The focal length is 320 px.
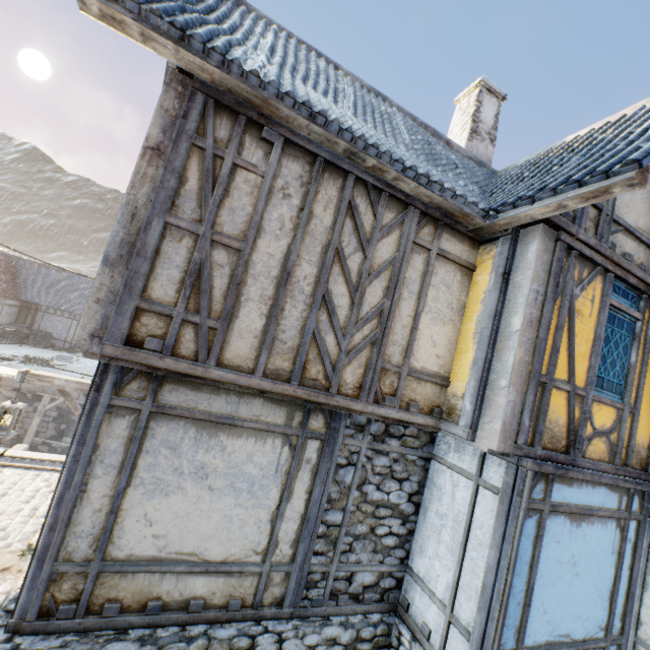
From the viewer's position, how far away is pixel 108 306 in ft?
10.4

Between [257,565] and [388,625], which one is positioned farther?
[388,625]

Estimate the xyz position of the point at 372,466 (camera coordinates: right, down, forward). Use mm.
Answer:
(725, 2176, 4992)

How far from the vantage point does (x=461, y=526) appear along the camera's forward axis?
4.62 metres

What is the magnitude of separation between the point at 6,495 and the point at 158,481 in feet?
19.5

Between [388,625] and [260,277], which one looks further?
[388,625]

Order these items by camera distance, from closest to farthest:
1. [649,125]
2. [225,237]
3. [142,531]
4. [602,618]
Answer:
[225,237]
[142,531]
[649,125]
[602,618]

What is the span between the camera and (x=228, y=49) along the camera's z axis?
128 inches

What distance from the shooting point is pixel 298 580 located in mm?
4492

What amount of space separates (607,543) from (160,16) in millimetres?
8357

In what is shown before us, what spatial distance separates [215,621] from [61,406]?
51.7ft

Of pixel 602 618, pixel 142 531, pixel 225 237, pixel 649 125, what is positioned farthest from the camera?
pixel 602 618

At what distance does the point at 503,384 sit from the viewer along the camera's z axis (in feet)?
13.5

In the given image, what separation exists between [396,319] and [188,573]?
412 cm

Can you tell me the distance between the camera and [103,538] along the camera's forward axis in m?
3.60

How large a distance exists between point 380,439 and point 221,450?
2361 mm

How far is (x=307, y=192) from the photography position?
3.93 meters

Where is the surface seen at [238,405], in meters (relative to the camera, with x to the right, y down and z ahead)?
(-1.12, 1.04, 4.20)

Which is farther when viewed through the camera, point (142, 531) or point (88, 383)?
point (88, 383)

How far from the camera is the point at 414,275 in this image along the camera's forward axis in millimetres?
4559

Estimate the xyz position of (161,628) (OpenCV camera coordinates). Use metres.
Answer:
(-1.91, 3.56, 3.81)

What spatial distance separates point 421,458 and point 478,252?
3431mm

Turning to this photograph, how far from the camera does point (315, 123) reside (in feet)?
11.7
